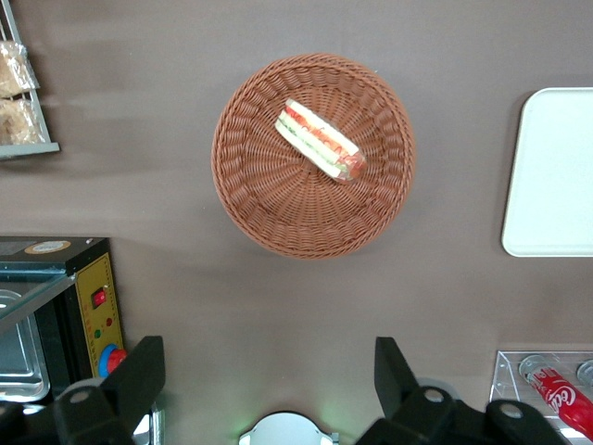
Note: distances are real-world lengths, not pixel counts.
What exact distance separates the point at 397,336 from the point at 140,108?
1.922 ft

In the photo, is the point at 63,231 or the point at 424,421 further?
the point at 63,231

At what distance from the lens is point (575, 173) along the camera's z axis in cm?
57.0

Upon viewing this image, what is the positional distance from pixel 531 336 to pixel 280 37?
670 millimetres

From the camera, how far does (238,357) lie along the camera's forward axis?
0.677m

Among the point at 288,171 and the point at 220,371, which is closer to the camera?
the point at 288,171

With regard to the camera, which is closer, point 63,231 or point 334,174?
point 334,174

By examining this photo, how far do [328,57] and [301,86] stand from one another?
0.066 metres

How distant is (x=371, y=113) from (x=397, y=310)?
1.126 ft

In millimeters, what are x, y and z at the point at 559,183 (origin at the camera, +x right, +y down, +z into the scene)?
(419, -71, 574)

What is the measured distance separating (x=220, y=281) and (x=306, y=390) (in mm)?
273

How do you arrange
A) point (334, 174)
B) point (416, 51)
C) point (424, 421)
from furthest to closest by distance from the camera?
1. point (416, 51)
2. point (334, 174)
3. point (424, 421)

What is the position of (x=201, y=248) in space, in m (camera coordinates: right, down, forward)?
(-0.169, 0.037, 0.622)

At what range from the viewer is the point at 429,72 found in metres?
0.539

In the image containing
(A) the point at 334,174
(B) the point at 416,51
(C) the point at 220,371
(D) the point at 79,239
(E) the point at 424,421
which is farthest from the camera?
(C) the point at 220,371

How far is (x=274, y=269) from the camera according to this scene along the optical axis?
2.062ft

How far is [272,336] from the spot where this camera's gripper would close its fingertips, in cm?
52.4

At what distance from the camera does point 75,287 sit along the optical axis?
534 mm

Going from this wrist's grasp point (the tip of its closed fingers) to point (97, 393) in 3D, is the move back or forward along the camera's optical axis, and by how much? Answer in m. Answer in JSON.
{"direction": "back", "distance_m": 0.057}

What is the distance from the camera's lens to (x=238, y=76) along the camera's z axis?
54.7 cm

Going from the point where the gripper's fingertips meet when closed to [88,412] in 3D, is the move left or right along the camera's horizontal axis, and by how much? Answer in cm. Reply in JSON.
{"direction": "left", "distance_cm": 4.5}

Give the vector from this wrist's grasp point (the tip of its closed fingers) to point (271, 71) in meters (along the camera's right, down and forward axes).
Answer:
(-0.025, -0.263, 0.322)

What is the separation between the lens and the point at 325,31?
20.79 inches

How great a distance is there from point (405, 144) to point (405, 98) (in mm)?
91

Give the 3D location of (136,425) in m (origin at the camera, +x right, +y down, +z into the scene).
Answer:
(-0.057, 0.069, 0.124)

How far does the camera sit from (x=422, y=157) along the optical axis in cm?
57.2

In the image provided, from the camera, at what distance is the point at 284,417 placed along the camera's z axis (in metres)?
0.687
